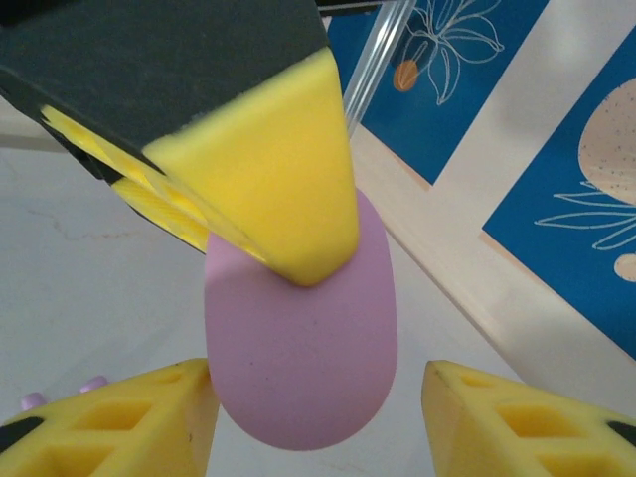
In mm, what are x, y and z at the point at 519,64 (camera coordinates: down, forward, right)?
(-265, 592, 314)

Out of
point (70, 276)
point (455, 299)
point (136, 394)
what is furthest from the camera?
point (455, 299)

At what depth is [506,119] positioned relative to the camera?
0.609 metres

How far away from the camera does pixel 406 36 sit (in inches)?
29.90

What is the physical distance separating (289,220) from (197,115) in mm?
21

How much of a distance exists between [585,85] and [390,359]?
614 millimetres

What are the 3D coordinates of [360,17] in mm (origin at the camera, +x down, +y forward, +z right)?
(-416, 731, 86)

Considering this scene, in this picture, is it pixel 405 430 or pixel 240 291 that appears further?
pixel 405 430

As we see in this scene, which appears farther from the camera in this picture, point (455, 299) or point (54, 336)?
point (455, 299)

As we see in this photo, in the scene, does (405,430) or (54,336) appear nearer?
(54,336)

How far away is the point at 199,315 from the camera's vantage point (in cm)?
44.6

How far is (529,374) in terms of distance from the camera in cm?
58.2

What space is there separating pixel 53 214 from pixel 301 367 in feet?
1.715

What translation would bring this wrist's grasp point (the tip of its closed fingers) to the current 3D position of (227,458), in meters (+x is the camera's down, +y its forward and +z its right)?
(0.158, 0.241, -0.078)

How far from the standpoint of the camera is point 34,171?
532 millimetres

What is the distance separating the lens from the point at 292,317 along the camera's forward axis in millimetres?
75

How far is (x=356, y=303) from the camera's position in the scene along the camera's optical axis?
0.251ft

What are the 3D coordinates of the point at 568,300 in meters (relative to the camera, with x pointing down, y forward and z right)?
(0.089, 0.540, 0.356)

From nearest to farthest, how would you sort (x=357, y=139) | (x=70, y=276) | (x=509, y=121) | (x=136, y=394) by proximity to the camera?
(x=136, y=394) < (x=70, y=276) < (x=509, y=121) < (x=357, y=139)

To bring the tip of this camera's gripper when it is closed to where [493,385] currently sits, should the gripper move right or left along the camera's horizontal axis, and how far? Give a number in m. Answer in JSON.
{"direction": "right", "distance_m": 0.034}

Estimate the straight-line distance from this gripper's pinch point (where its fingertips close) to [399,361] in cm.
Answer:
44.7

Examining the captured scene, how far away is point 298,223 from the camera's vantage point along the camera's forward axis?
0.208 ft

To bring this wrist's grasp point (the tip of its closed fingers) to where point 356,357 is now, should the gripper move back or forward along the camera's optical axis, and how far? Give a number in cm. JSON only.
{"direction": "back", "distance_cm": 1.9}

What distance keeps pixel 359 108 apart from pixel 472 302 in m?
0.472

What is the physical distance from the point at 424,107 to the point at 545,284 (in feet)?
1.234

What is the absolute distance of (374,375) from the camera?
0.075 m
